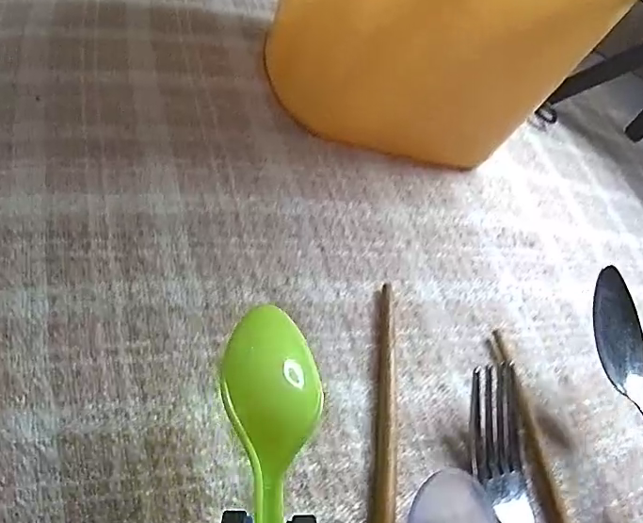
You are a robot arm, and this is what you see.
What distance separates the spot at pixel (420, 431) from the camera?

Somewhere near 18.5 centimetres.

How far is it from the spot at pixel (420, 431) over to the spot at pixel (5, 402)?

That's roughly 13.0 centimetres.

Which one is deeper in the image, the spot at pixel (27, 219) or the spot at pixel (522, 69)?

That's the spot at pixel (522, 69).

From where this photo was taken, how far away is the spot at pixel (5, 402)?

Its depth is about 13.7 centimetres.

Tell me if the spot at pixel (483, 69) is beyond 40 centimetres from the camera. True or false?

false

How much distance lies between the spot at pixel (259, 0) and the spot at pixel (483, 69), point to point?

Close to 16.4 centimetres.

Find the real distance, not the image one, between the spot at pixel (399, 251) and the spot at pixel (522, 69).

Just about 9.9 centimetres.

